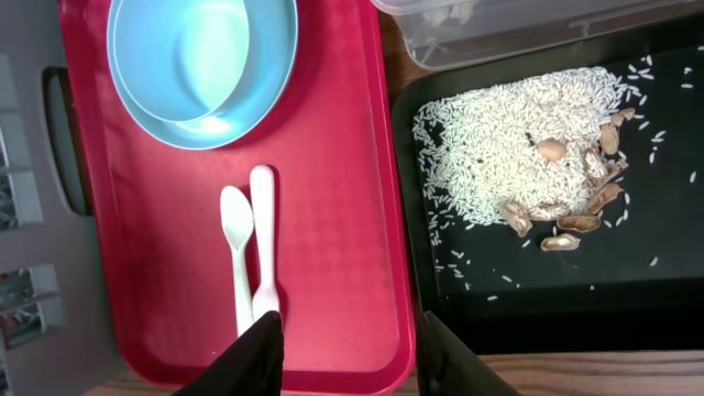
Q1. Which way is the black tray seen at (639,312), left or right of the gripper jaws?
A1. Right.

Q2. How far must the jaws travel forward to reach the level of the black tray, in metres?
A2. 0.115 meters.

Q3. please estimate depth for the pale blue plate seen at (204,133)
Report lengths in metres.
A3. 0.313 meters.

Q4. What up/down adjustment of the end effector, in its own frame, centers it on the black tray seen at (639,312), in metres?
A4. 0.100 meters down.

